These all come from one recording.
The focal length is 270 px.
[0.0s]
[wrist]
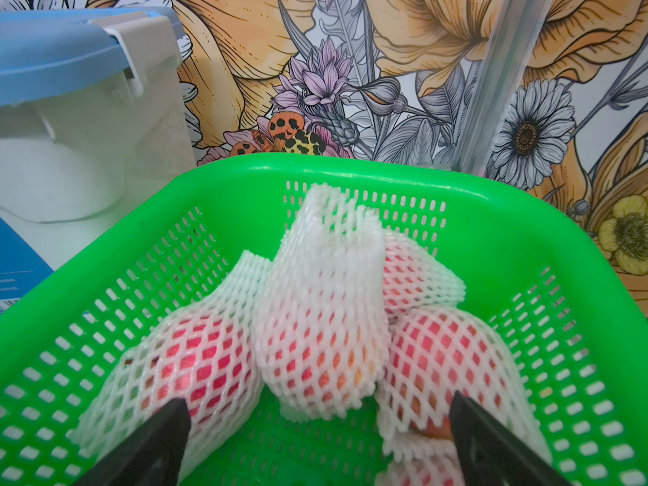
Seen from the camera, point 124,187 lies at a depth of seven inches.
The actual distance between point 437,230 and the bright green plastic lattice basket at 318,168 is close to four inches.
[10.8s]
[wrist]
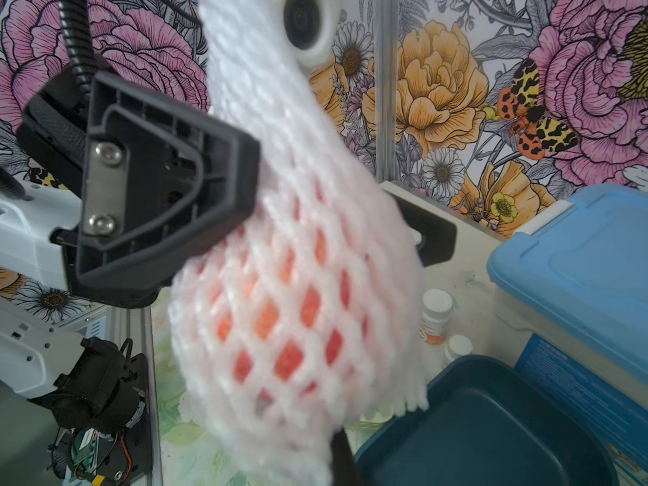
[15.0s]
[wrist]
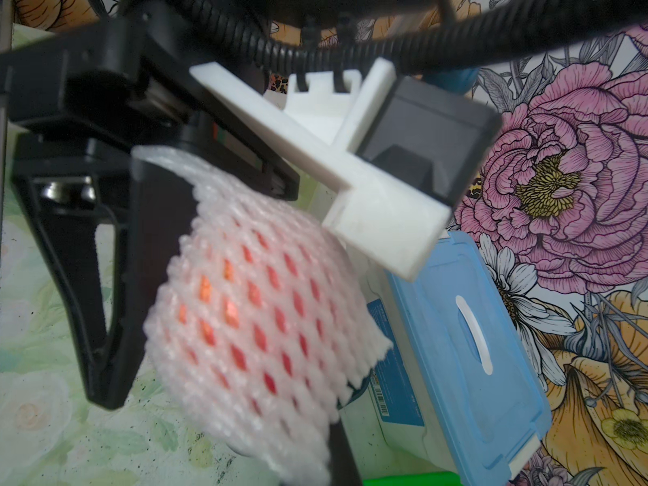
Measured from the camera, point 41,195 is four inches away.
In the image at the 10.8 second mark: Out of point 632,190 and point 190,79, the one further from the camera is point 190,79.
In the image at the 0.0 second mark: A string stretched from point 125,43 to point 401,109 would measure fourteen inches.
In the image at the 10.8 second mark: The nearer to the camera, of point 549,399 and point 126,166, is point 126,166.
